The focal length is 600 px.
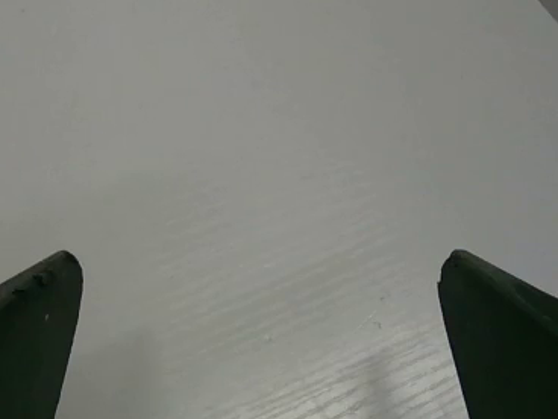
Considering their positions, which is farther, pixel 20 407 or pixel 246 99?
pixel 246 99

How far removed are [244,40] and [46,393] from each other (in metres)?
0.18

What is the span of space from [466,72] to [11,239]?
7.70 inches

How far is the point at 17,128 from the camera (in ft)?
0.80

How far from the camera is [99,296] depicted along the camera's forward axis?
213mm

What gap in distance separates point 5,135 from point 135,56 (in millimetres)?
64

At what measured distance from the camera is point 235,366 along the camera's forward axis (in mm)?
202

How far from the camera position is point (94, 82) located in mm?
253

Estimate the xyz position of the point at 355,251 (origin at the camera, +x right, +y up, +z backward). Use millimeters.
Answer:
(28, -15, -219)

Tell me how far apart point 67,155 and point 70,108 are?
23mm

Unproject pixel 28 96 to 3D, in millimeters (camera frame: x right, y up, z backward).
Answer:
(-108, 48, -251)

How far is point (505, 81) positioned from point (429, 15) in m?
0.05

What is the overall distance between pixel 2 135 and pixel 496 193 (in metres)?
0.20

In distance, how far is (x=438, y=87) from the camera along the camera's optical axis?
249 millimetres

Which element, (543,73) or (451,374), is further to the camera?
(543,73)

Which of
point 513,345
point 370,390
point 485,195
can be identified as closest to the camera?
point 513,345

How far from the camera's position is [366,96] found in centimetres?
24.7

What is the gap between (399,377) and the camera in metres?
0.20

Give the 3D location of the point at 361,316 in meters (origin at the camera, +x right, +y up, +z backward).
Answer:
(0.028, -0.037, -0.209)

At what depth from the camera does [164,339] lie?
0.676 ft

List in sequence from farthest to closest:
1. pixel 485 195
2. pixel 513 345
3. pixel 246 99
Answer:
pixel 246 99, pixel 485 195, pixel 513 345

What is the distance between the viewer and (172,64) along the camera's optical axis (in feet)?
0.84
